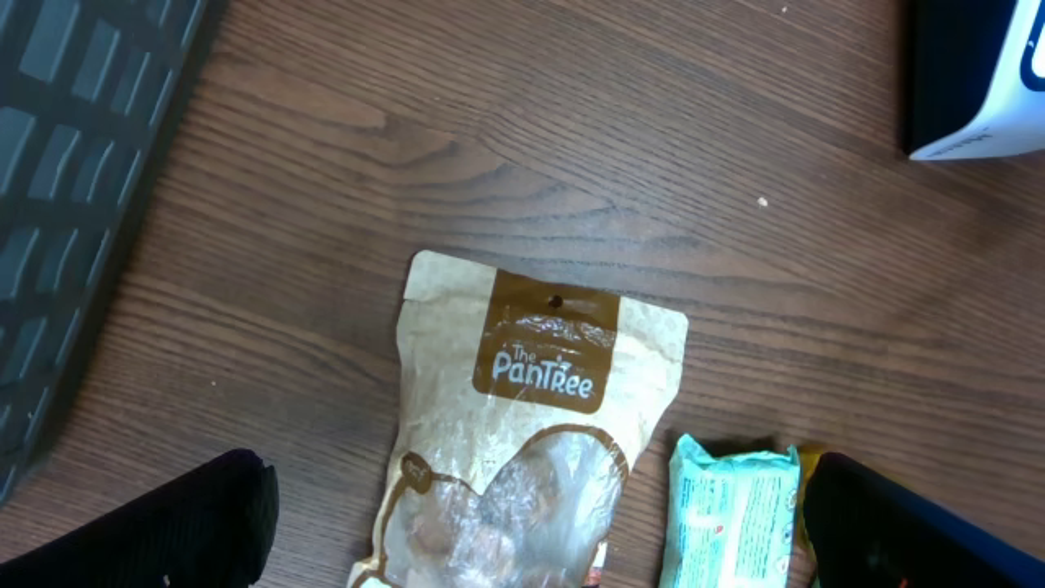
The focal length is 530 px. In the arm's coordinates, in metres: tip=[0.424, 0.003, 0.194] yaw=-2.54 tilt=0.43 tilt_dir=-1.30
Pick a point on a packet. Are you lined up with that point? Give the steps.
Packet: at (735, 492)
Where the gripper would land: (472, 345)
Offset right in the picture ≈ 0.143 m
Offset up in the picture ≈ -0.083 m
Picture right, in the arm's axes = (cos(yaw), sin(yaw)) = (cos(-2.54), sin(-2.54)) = (-0.824, -0.566)
Picture up, in the arm's axes = (-sin(yaw), cos(yaw)) = (0.566, -0.824)
Move = offset right * picture right + offset up * picture up = 0.143 * (-0.824, -0.566) + (-0.083) * (0.566, -0.824) = (-0.165, -0.013) m
Goal = tip + move = (0.424, 0.003) + (-0.165, -0.013) = (0.259, -0.010) m
Length of the move = sqrt((-0.165)^2 + (-0.013)^2) = 0.166 m
Lined up (within 0.02 m)? 0.166 >= 0.02, so no
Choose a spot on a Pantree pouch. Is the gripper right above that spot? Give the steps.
Pantree pouch: at (542, 361)
Where the gripper would land: (472, 345)
Offset right in the picture ≈ 0.035 m
Offset up in the picture ≈ -0.009 m
Picture right, in the arm's axes = (cos(yaw), sin(yaw)) = (cos(-2.54), sin(-2.54)) = (-0.824, -0.566)
Picture up, in the arm's axes = (-sin(yaw), cos(yaw)) = (0.566, -0.824)
Move = offset right * picture right + offset up * picture up = 0.035 * (-0.824, -0.566) + (-0.009) * (0.566, -0.824) = (-0.034, -0.012) m
Goal = tip + move = (0.424, 0.003) + (-0.034, -0.012) = (0.390, -0.009) m
Length of the move = sqrt((-0.034)^2 + (-0.012)^2) = 0.036 m
Lined up (within 0.02 m)? 0.036 >= 0.02, so no
